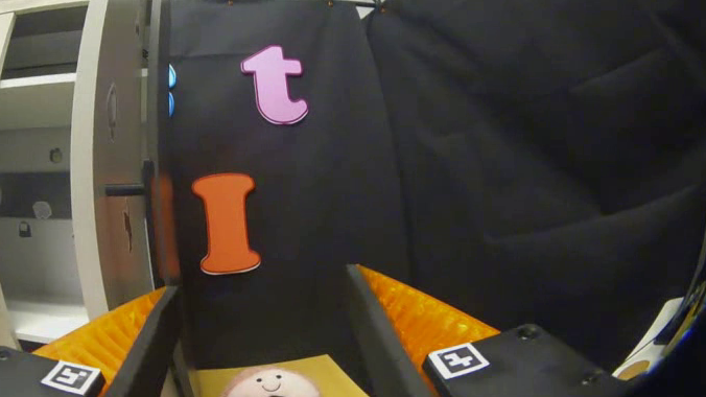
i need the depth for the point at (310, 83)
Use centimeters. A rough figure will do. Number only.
103
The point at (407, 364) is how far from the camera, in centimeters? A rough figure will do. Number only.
9
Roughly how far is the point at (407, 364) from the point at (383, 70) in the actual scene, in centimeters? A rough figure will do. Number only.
123
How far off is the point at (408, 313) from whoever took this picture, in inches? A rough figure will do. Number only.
5
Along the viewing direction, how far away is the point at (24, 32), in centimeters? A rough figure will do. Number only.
31
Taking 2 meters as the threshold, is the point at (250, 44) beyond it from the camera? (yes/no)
No.
